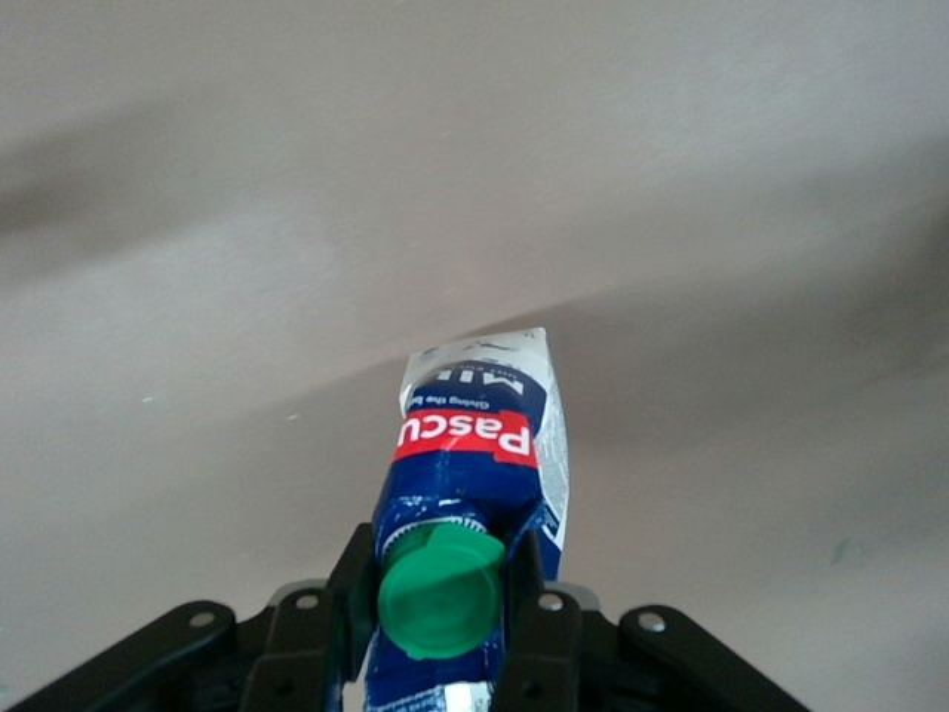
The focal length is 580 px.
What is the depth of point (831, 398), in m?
0.397
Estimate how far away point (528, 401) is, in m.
0.195
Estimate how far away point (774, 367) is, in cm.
39.0
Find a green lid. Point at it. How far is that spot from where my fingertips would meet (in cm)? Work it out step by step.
Where the fingertips would meet: pixel (443, 579), depth ≈ 16.4 cm
Green lid: pixel (439, 592), depth ≈ 13.4 cm
Forward = object depth - fingertip depth = 13.4 - 16.4 = -3.0 cm
Right of the fingertips ≈ 0.1 cm
Down from the fingertips ≈ -0.9 cm
Total distance = sqrt(forward^2 + right^2 + down^2) = sqrt((-3.0)^2 + 0.1^2 + (-0.9)^2) = 3.1 cm
